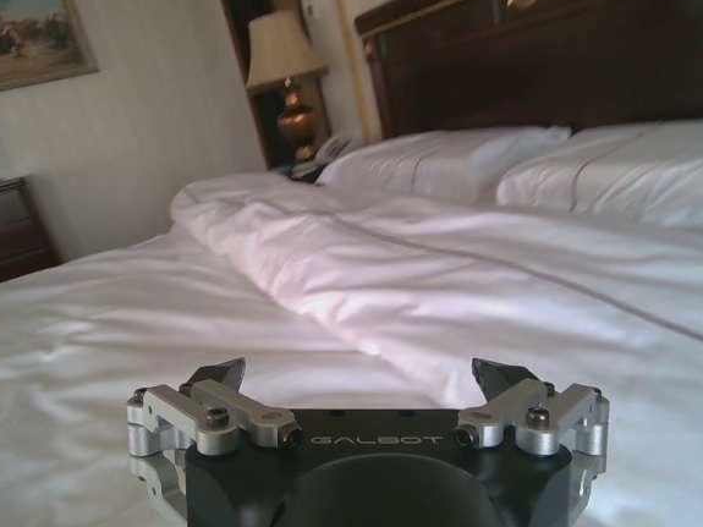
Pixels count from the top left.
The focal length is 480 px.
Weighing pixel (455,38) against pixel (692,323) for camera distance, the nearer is pixel (692,323).
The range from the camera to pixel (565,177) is 96 cm.
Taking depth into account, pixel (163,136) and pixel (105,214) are 67 cm apart.
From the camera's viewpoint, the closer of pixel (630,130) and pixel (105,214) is pixel (630,130).
